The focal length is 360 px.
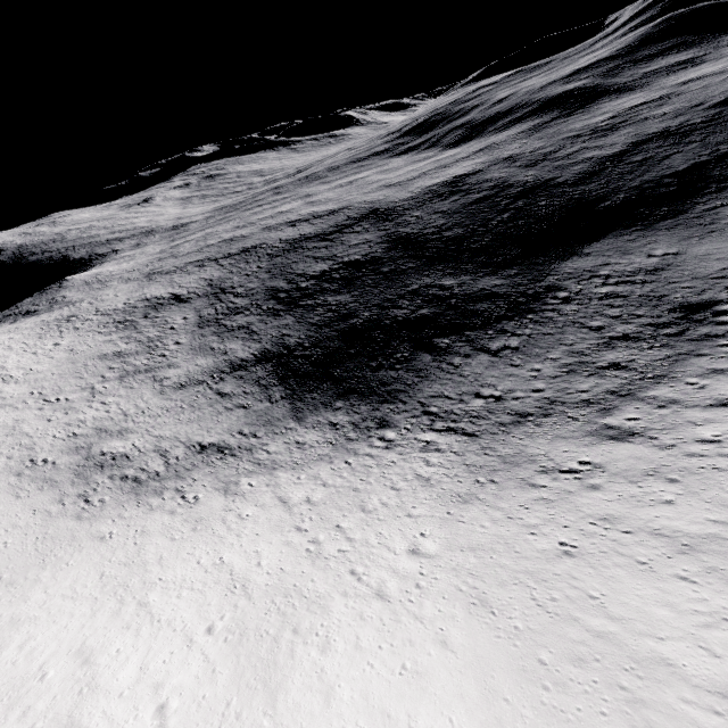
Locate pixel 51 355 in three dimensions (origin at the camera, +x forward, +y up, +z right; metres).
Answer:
(51.84, 1.22, -44.47)

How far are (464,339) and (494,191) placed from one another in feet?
123

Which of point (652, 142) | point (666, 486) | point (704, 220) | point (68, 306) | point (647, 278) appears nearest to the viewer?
point (666, 486)

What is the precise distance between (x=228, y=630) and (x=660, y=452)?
80.6 feet

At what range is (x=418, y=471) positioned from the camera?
26.8 meters

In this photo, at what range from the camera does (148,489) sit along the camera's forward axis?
103 ft

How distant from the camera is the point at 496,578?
17250 millimetres

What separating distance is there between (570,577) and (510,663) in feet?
16.1

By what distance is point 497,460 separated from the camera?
25.0 meters

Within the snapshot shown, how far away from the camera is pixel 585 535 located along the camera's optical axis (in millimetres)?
17859

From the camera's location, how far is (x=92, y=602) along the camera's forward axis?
2147 centimetres

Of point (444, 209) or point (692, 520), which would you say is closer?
point (692, 520)

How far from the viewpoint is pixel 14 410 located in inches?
1593

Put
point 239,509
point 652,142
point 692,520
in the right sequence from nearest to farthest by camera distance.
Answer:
point 692,520
point 239,509
point 652,142

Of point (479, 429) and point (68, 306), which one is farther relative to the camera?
point (68, 306)

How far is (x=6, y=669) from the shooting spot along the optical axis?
17.7 meters

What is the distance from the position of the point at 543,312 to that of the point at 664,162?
3048cm

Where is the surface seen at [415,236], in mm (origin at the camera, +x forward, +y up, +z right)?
(60188, 21160, 8558)

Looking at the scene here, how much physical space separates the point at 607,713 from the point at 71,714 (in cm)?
2020

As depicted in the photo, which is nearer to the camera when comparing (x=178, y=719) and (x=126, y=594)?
(x=178, y=719)

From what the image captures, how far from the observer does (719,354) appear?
78.3 ft

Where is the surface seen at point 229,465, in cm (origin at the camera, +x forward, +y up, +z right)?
(3322, -929, -1230)

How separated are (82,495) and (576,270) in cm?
5201
